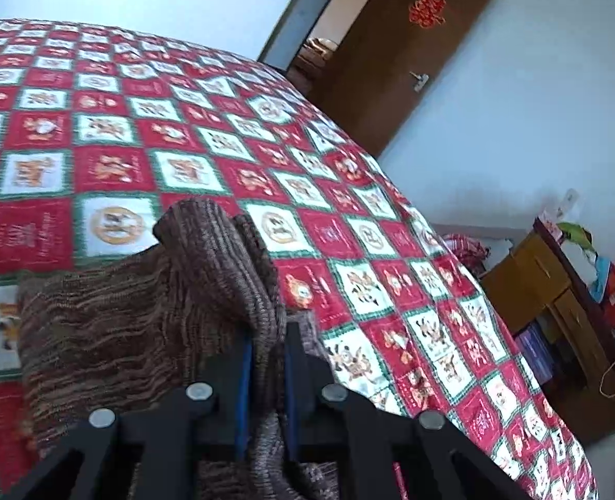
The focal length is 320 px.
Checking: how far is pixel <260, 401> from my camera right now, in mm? Depth: 95mm.
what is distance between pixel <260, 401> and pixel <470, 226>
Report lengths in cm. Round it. approx 220cm
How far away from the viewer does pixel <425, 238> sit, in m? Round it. I'd say 0.62m.
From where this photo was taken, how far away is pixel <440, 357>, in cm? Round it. 40cm, roughly.
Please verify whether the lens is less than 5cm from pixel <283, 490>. No.
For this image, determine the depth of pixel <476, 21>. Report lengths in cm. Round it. Maybe 163cm.
